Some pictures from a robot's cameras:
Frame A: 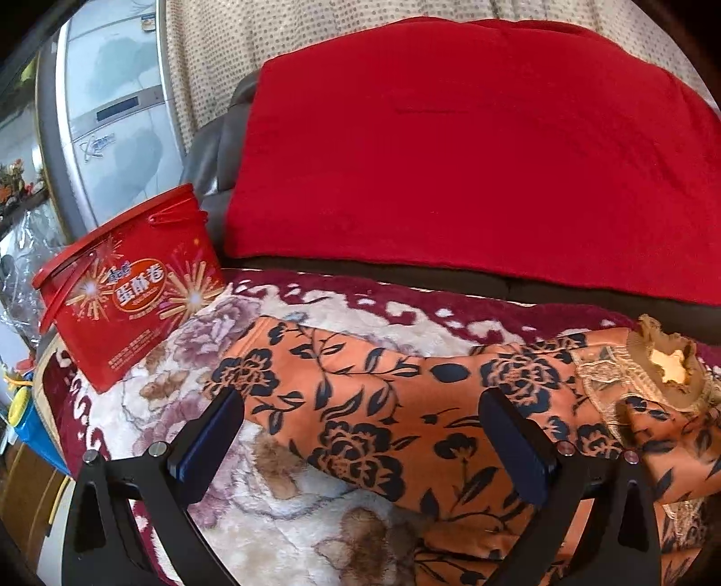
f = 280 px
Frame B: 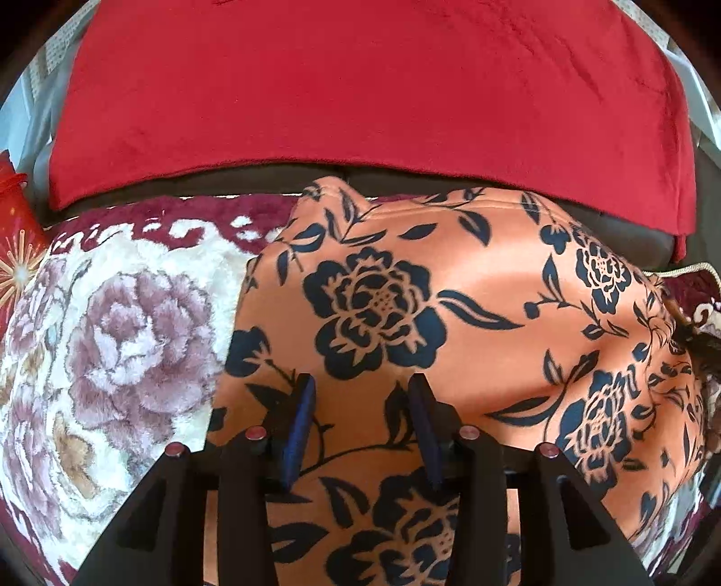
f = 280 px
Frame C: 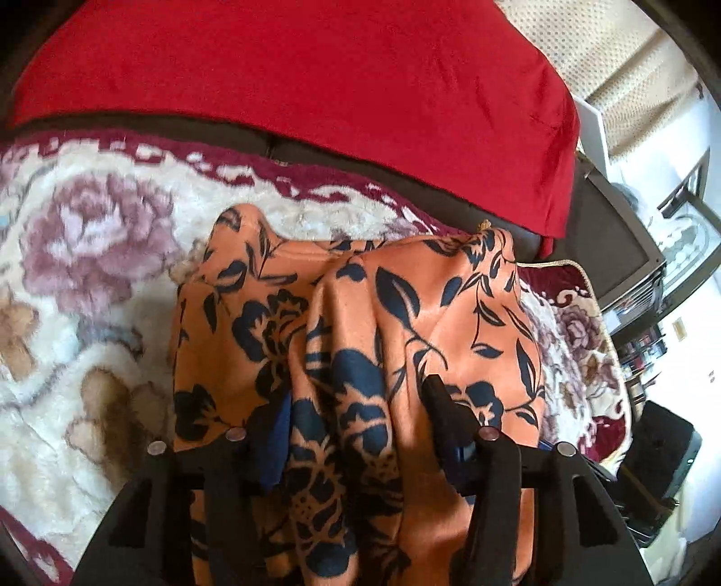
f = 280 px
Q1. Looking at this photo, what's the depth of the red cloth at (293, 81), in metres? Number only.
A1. 0.251

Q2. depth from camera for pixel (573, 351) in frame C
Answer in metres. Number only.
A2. 0.483

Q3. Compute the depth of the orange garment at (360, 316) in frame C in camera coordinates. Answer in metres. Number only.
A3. 0.101

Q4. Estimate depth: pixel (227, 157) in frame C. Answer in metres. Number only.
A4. 0.243

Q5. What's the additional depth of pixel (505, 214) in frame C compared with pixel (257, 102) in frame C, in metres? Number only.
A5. 0.218

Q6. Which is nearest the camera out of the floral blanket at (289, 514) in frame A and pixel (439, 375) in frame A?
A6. floral blanket at (289, 514) in frame A

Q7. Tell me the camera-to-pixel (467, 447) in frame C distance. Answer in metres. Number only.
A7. 0.073

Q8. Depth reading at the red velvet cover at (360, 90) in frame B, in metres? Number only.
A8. 0.205

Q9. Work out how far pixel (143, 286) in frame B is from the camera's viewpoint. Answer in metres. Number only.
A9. 0.160

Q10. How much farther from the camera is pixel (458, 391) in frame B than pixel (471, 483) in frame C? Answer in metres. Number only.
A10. 0.052

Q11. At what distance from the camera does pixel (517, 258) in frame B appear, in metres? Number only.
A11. 0.140

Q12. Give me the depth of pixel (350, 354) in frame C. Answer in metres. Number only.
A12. 0.094

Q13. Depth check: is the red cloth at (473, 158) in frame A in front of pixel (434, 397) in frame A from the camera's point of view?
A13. no

